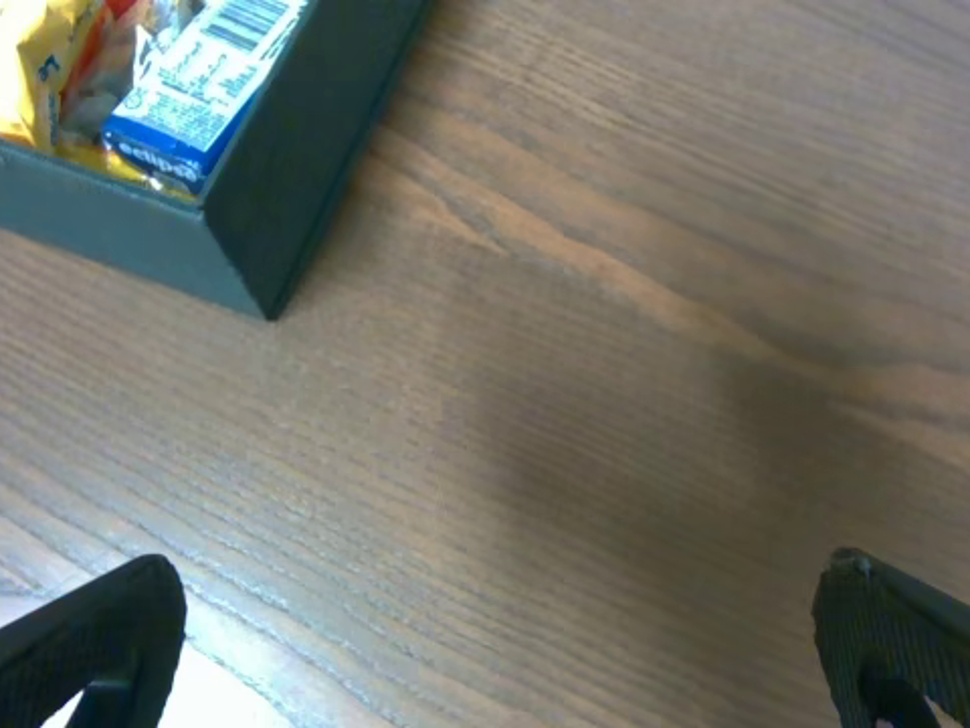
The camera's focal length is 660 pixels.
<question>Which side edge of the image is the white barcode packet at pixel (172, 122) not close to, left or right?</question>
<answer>right</answer>
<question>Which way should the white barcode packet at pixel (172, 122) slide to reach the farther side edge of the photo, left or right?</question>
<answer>right</answer>
